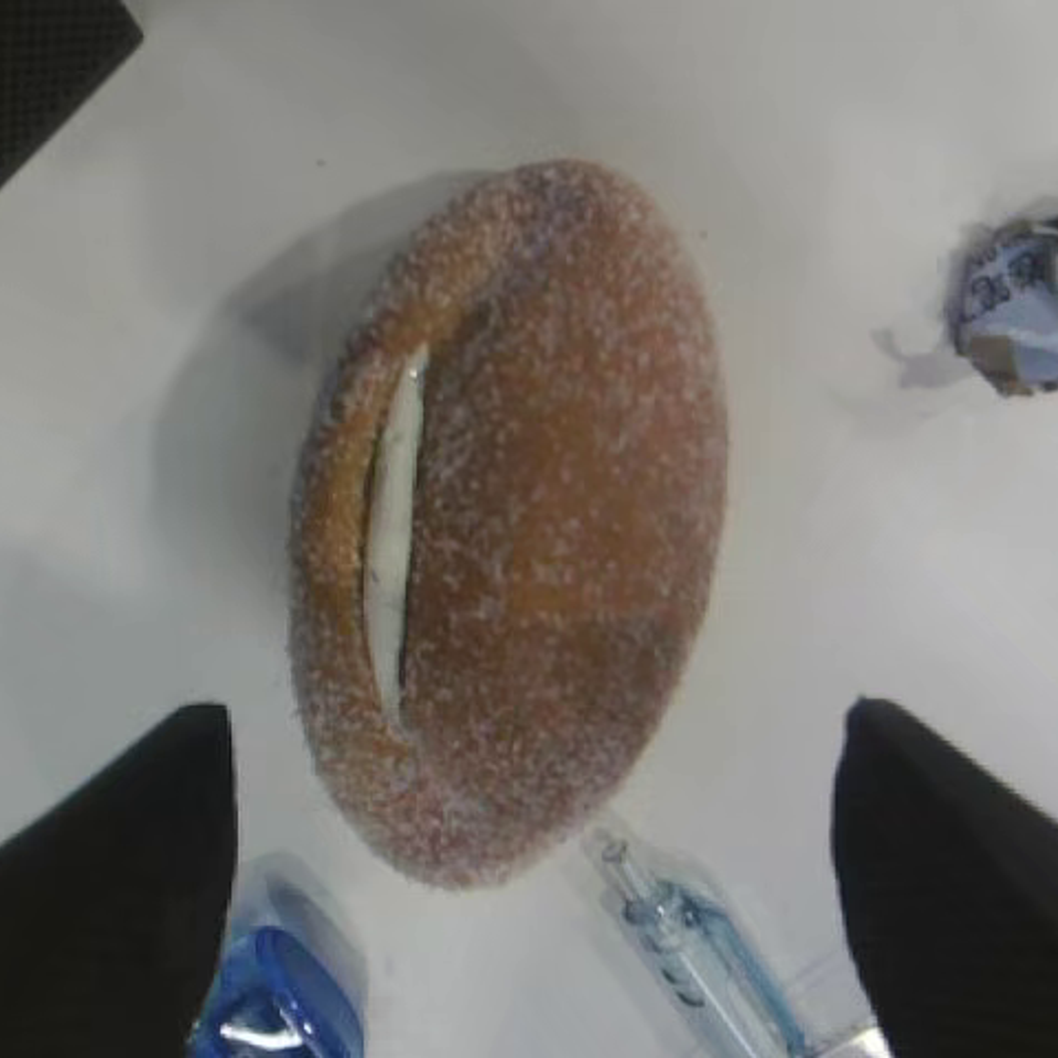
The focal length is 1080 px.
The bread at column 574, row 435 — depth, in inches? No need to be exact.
5 inches.
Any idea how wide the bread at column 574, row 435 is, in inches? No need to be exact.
2 inches.
